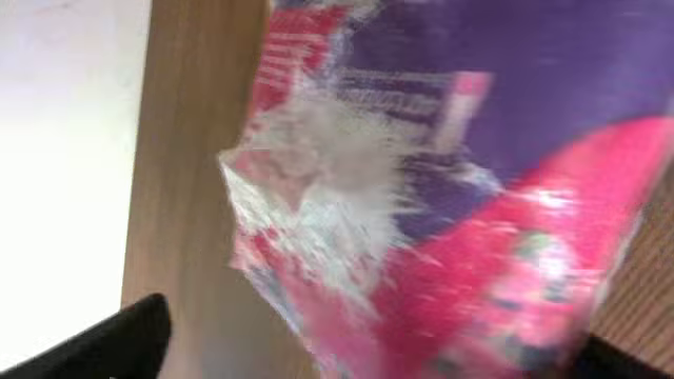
> how far to strafe and how far to raise or lower to aim at the crinkled packet
Right 2.1 cm; up 4.8 cm
